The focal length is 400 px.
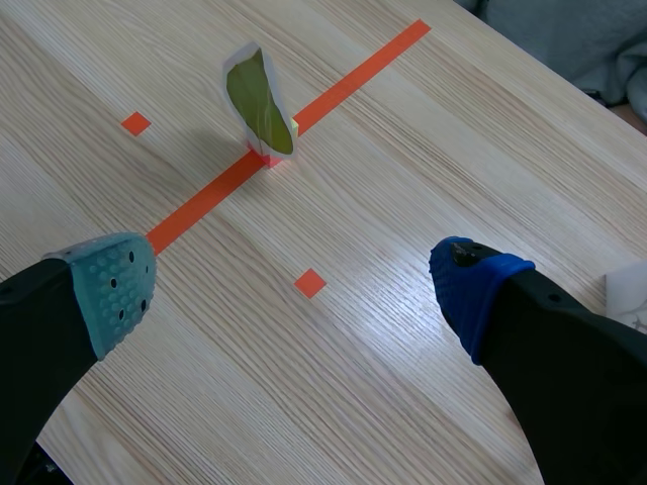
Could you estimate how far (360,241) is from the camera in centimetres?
35.2

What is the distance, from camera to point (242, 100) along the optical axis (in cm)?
31.5

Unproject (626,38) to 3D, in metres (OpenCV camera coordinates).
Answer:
(0.398, -0.271, 0.523)

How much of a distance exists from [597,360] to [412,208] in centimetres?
31.2

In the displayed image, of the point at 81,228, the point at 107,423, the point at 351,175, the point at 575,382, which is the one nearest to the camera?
the point at 575,382

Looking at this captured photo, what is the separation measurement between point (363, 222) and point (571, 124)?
28.2 cm

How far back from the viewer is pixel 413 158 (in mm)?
394

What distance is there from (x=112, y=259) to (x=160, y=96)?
13.00 inches

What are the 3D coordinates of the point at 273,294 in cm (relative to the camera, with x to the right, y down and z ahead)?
(-4.6, 4.4, 32.4)

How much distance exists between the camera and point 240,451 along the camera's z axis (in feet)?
0.915

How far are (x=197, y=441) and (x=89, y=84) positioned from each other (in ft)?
1.097

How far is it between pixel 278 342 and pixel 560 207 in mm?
310

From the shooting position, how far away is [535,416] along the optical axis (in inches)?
3.26

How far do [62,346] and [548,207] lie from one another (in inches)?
16.58

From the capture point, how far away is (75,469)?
261 millimetres

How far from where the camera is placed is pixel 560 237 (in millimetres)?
385

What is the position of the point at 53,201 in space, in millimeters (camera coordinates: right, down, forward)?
(-230, -32, 325)

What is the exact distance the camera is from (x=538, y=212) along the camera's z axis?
0.392 m

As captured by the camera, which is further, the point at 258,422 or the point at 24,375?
the point at 258,422

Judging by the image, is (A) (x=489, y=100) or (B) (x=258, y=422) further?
(A) (x=489, y=100)

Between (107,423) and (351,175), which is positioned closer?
(107,423)

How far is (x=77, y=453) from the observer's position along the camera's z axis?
0.866 ft

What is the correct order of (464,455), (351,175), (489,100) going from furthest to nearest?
(489,100) > (351,175) > (464,455)
